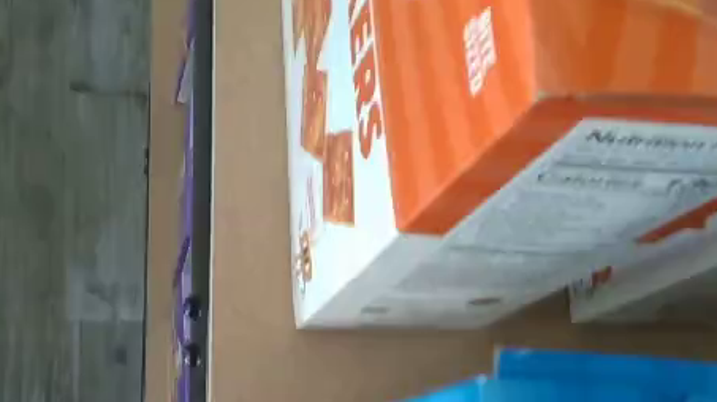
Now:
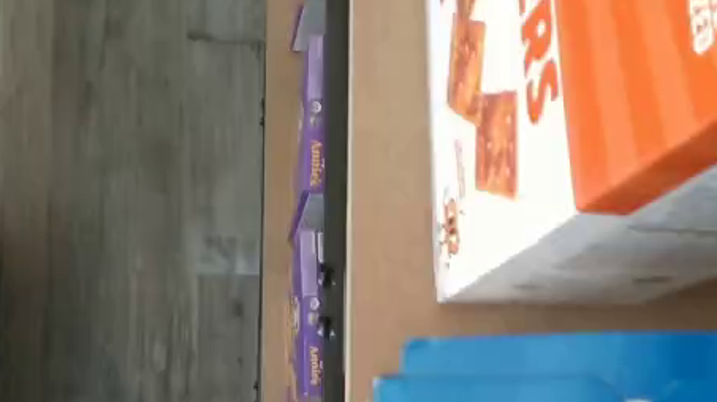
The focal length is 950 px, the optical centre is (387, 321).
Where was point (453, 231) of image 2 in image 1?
[307, 260]
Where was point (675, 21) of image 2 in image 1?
[457, 68]
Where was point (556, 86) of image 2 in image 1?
[380, 125]
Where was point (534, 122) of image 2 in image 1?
[365, 157]
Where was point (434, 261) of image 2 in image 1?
[293, 291]
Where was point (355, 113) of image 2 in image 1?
[218, 153]
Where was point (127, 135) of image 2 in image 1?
[7, 182]
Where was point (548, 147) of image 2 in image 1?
[376, 179]
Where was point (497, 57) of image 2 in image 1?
[337, 102]
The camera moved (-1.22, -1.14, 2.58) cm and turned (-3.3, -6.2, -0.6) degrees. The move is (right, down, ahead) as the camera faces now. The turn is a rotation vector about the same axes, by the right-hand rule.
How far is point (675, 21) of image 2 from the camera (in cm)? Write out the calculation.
Same point in image 1: (457, 68)
Lens distortion: small
Corrected for the turn = (457, 68) rotated by (3.3, 6.2, 0.6) degrees = (567, 6)
Parallax in x = 567 - 675 = -108 px
Pixels from centre = 567 - 387 = 180 px
Depth = (focal length × move right - pixels from centre × move ahead) / parallax = (950 × (-1.22) - 180 × 2.58) / (-108) = (-1159 - 464.4) / (-108) = -1623.4 / (-108) = 15.0 cm
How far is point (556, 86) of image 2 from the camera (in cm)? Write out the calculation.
Same point in image 1: (380, 125)
Lens distortion: small
Corrected for the turn = (380, 125) rotated by (3.3, 6.2, 0.6) degrees = (486, 66)
Parallax in x = 486 - 556 = -70 px
Pixels from centre = 486 - 387 = 99 px
Depth = (focal length × move right - pixels from centre × move ahead) / parallax = (950 × (-1.22) - 99 × 2.58) / (-70) = (-1159 - 255.42) / (-70) = -1414.42 / (-70) = 20.2 cm
